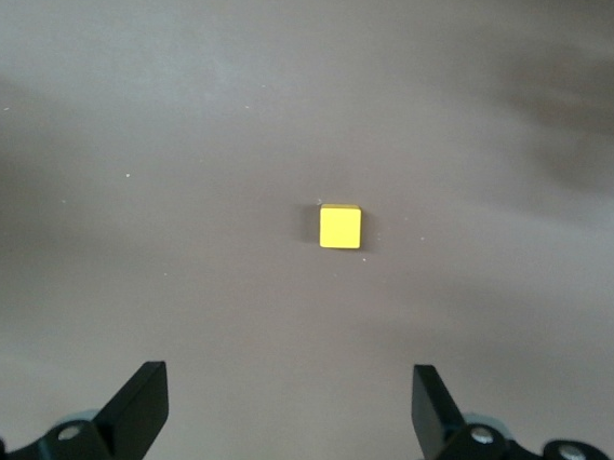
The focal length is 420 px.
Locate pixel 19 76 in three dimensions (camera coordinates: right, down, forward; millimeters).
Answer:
(-390, -210, 574)

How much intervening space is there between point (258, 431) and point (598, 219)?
0.57m

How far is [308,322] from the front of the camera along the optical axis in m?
0.60

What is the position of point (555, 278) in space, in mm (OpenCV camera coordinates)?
(338, 66, 556)

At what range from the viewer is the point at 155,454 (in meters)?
0.66

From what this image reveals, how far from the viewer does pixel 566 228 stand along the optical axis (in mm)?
543

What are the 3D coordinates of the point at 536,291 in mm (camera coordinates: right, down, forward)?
(315, 84, 561)

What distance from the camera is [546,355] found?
575 millimetres

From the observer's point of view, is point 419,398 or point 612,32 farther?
point 612,32

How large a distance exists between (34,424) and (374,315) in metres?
0.56

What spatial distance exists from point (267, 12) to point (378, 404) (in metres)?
0.56

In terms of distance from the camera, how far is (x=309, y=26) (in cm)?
53.0

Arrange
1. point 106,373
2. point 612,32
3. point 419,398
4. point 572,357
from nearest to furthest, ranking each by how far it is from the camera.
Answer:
point 419,398, point 612,32, point 572,357, point 106,373

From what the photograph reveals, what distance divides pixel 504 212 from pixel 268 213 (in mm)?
317

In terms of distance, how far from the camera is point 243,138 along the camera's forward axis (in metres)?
0.56

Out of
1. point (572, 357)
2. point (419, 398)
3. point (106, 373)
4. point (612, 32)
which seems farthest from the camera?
point (106, 373)

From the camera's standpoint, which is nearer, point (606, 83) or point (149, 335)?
point (606, 83)

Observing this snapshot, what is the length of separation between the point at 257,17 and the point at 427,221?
34.8cm

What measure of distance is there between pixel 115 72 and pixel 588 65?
2.017ft

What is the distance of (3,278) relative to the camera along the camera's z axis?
0.63 m

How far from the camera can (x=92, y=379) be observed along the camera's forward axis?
0.64m

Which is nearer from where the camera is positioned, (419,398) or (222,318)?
(419,398)

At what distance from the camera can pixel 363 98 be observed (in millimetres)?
539
